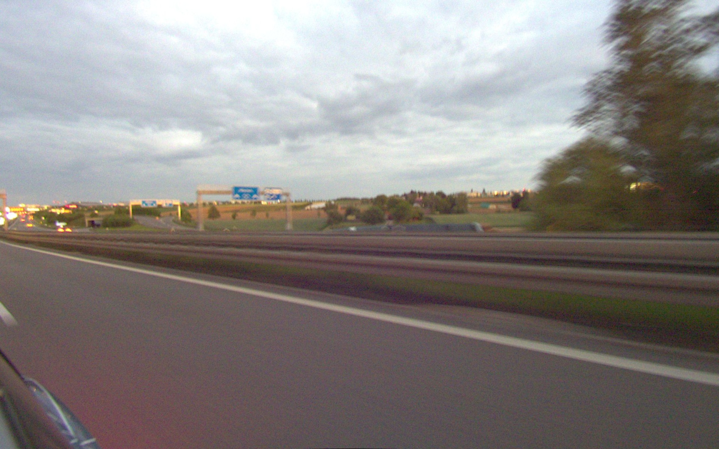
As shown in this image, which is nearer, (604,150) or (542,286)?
(542,286)

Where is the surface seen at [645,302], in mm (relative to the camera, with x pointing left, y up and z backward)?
(-4214, -1113, -5399)

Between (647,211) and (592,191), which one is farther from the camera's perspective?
(647,211)

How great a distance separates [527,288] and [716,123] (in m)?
64.3

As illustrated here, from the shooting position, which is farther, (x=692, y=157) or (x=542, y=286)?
(x=692, y=157)

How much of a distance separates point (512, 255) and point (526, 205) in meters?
44.6

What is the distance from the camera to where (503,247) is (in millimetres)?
5907

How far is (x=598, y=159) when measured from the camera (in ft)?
136

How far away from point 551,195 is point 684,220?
1851 centimetres

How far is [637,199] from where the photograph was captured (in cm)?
4014

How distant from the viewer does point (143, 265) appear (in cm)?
1460

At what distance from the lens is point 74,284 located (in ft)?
33.3

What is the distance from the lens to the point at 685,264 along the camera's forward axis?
262 inches

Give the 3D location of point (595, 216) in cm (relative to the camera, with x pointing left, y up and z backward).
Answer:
(-2504, 71, -3865)

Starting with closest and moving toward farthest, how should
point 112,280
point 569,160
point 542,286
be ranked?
point 542,286 < point 112,280 < point 569,160

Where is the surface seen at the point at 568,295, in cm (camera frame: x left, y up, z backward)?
(-354, -116, -617)

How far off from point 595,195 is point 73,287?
46926mm

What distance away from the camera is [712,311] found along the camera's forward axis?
4919 millimetres

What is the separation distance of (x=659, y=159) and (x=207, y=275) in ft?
165

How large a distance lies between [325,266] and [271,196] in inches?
2513

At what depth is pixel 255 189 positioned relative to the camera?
222 ft

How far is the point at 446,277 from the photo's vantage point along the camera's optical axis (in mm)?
6334

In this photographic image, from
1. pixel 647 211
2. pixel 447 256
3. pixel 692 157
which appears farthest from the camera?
pixel 647 211
